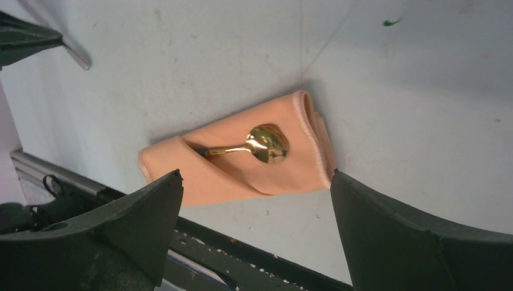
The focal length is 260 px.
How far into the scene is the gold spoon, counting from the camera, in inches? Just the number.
10

